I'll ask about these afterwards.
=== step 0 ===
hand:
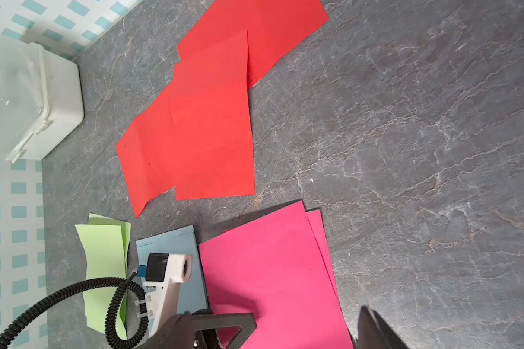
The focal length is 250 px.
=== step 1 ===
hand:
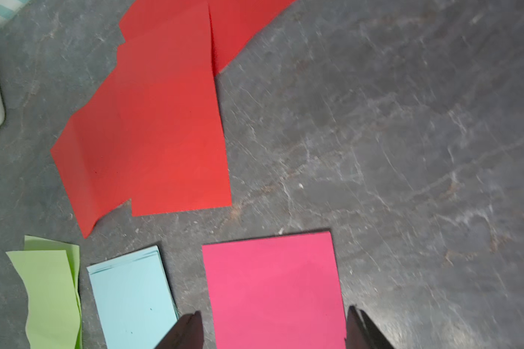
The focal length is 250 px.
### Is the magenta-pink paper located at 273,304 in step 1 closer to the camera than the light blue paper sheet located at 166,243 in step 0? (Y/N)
Y

